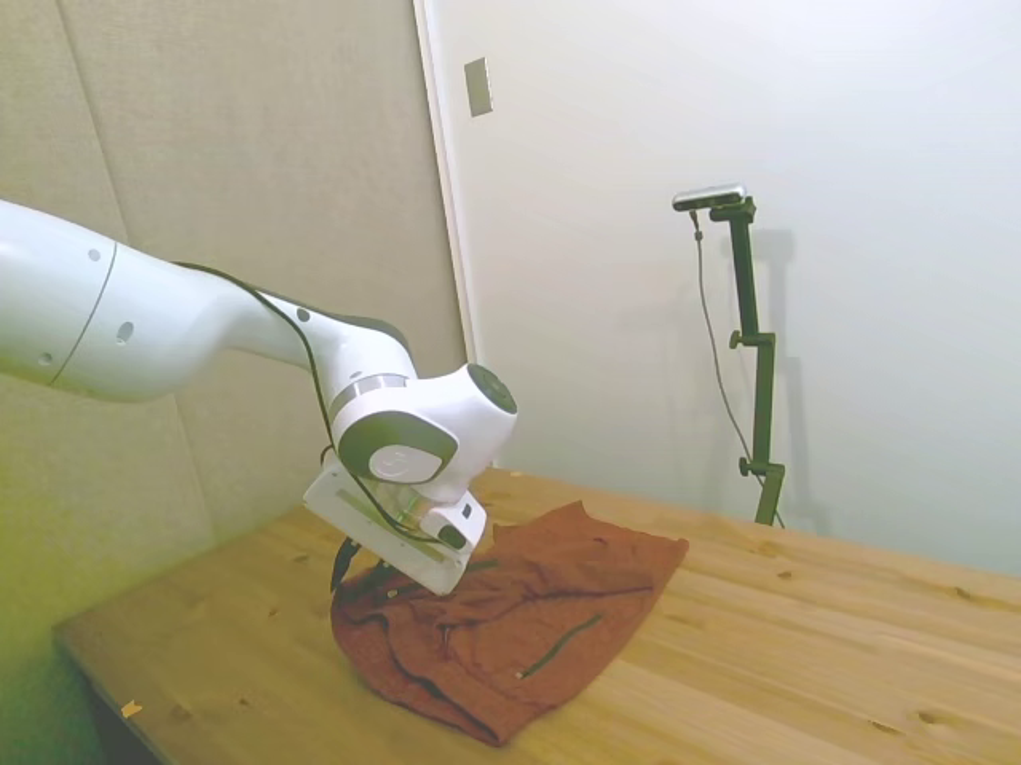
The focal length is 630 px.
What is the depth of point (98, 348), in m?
0.402
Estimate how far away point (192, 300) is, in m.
0.450
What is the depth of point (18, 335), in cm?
38.0
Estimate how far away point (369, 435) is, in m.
0.550
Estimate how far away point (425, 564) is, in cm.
70.4
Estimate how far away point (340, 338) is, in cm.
62.0
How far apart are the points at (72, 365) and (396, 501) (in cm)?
32.6
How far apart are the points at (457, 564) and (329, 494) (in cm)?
16.1
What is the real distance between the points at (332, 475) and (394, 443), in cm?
16.3
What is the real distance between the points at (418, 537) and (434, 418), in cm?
18.4
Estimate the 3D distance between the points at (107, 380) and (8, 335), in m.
0.059
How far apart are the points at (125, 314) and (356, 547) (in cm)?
39.9
